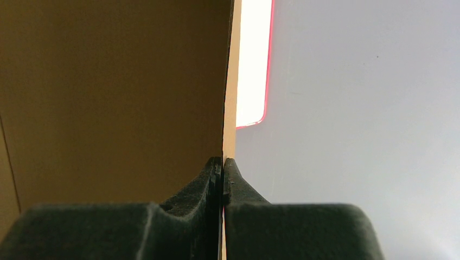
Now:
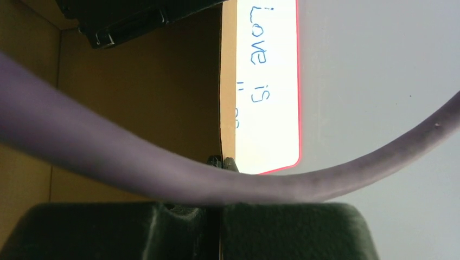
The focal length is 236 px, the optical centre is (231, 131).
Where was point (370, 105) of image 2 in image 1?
[340, 63]
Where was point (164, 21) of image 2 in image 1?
out of view
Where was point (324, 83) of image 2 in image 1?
[297, 35]
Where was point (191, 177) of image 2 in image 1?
moved
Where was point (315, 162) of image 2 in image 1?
[279, 120]
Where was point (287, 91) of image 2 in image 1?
[258, 39]
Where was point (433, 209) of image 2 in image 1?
[378, 166]
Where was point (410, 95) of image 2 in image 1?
[378, 56]
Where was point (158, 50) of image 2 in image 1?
out of view
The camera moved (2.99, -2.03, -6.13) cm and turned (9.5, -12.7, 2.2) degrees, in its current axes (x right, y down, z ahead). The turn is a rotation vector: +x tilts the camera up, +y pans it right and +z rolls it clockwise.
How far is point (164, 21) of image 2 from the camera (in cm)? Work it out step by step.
Match in image 1: out of view, so can't triangulate
Estimated depth ≈ 12.4 cm
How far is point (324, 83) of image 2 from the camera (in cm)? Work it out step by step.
Match in image 1: (297, 35)
Lens distortion: small
Without the rotation = (297, 35) rotated by (-9.5, 12.7, -2.2) degrees = (349, 68)
Shift in x = 349 - 324 = 25 px
Pixels from centre = 349 - 231 = 118 px
Depth = (focal length · move right - pixels from centre · move ahead) / shift = (236 · 2.99 - 118 · (-6.13)) / 25 = (705.64 - (-723.34)) / 25 = 1428.98 / 25 = 57.2 cm
